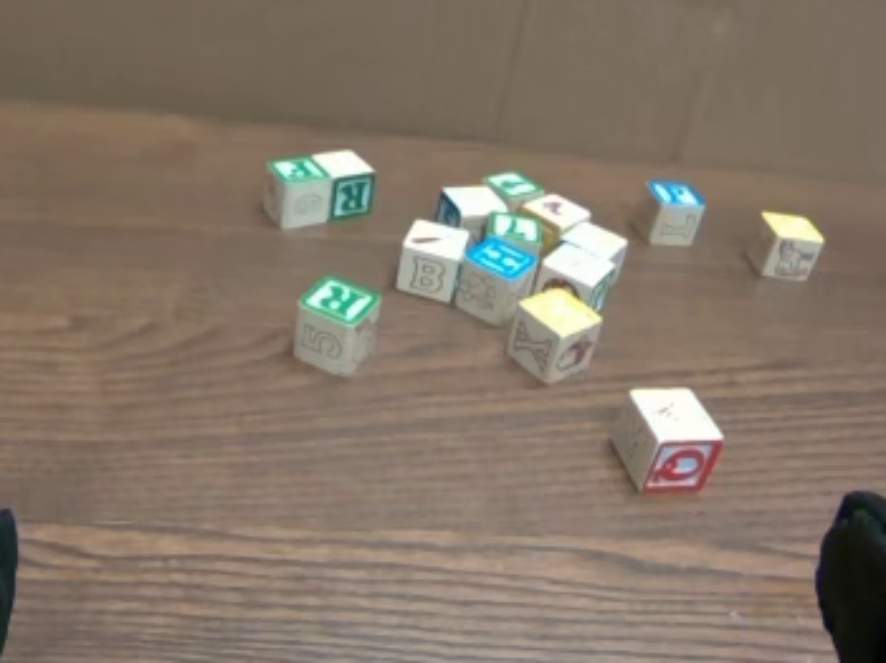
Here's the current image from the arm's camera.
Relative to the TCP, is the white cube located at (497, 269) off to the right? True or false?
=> True
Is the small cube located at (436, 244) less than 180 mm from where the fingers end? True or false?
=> False
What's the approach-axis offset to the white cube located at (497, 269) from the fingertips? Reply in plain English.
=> The white cube located at (497, 269) lies ahead of the gripper tips, along the gripper axis, by 29.8 cm.
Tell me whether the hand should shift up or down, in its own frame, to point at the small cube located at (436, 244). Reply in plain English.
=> To aim directly at the small cube located at (436, 244), the end effector must shift, in its own frame, down.
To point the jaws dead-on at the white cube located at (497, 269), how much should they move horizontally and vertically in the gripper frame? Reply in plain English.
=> The sideways and vertical offset from the gripper's axis to the white cube located at (497, 269) is 5.6 cm right and 12.1 cm down.
